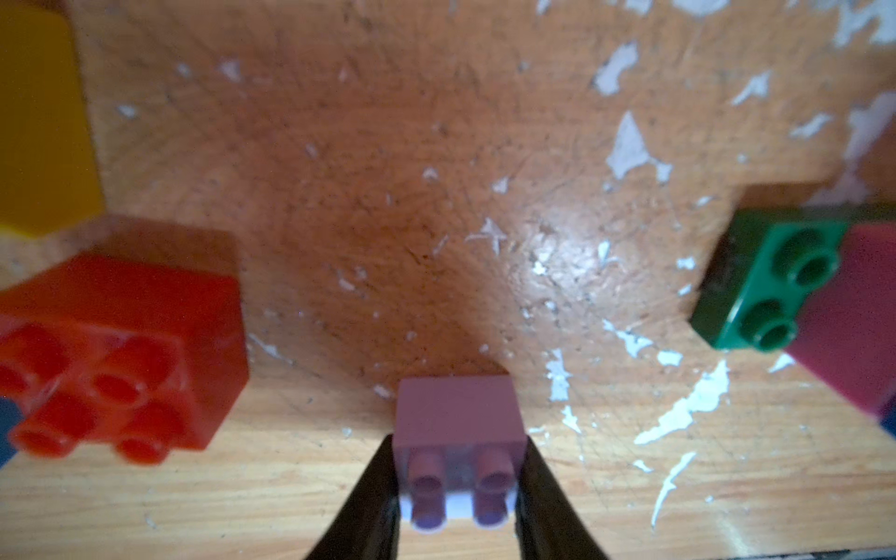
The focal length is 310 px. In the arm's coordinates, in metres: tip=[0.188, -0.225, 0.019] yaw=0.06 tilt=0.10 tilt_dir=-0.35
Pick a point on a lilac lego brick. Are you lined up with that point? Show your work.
Lilac lego brick: pixel (458, 442)
Spot straight below the gripper: (452, 448)
Error right in the image ≈ 0.000 m
Error up in the image ≈ 0.023 m
Image right, in the arm's axes = (cos(yaw), sin(yaw)) = (cos(0.06), sin(0.06)) = (0.998, 0.060)
Image up, in the arm's axes = (-sin(yaw), cos(yaw)) = (-0.060, 0.998)
Move = error right × image right + error up × image up = 0.000 × (0.998, 0.060) + 0.023 × (-0.060, 0.998) = (-0.001, 0.023) m
New position = tip + move = (0.188, -0.225) + (-0.001, 0.023) = (0.187, -0.202) m
Length of the move = √((-0.001)² + 0.023²) = 0.023 m
Lined up (within 0.02 m)? 0.023 ≥ 0.02, so no
